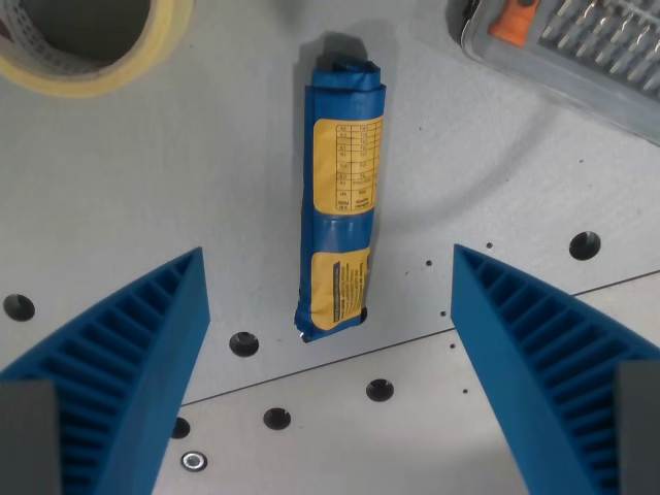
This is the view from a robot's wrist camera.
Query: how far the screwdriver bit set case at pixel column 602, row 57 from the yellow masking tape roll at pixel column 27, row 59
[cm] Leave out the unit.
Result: 26.6
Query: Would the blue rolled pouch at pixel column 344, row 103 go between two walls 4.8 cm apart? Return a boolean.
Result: True
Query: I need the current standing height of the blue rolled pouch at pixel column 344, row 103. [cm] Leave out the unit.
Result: 3.2
